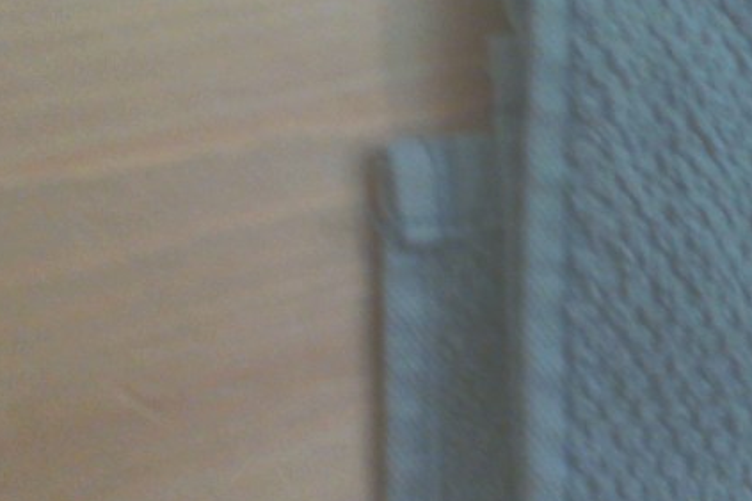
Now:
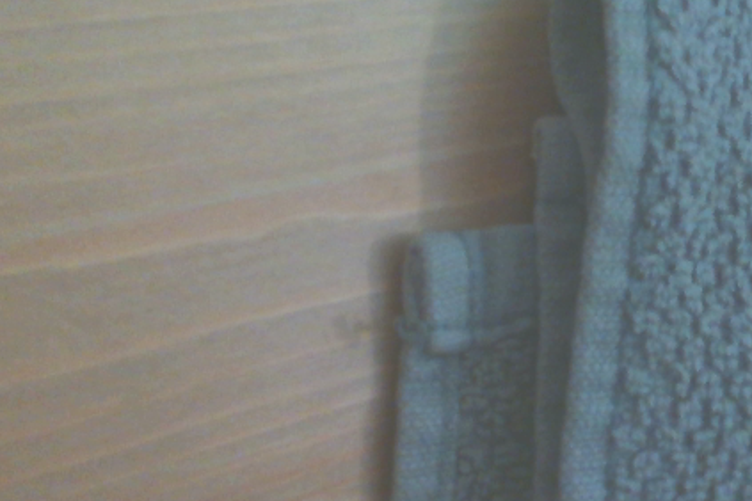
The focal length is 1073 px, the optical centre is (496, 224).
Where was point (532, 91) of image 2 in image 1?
[485, 8]
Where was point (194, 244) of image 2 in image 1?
[188, 156]
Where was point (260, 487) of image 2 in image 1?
[269, 365]
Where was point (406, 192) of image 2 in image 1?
[376, 104]
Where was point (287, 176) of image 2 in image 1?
[265, 95]
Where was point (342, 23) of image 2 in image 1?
out of view
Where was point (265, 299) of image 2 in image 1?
[257, 202]
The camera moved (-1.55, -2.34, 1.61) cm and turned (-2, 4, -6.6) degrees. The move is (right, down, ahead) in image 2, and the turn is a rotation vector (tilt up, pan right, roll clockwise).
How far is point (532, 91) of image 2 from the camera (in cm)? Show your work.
In image 1: (485, 8)
Lens distortion: small
Without the rotation = (485, 8) rotated by (2, -4, 6.6) degrees = (437, -36)
Parallax in y = -36 − 91 = -127 px
Pixels from centre = -36 − 224 = -260 px
Depth = (focal length × move down − pixels from centre × move ahead) ÷ parallax = (1073 × (-2.34) − (-260) × 1.61) ÷ (-127) = (-2510.82 − (-418.6)) ÷ (-127) = -2092.22 ÷ (-127) = 16.5 cm
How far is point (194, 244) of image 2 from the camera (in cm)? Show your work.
In image 1: (188, 156)
Lens distortion: small
Without the rotation = (188, 156) rotated by (2, -4, 6.6) degrees = (116, 76)
Parallax in y = 76 − 244 = -168 px
Pixels from centre = 76 − 224 = -148 px
Depth = (focal length × move down − pixels from centre × move ahead) ÷ parallax = (1073 × (-2.34) − (-148) × 1.61) ÷ (-168) = (-2510.82 − (-238.28)) ÷ (-168) = -2272.54 ÷ (-168) = 13.5 cm
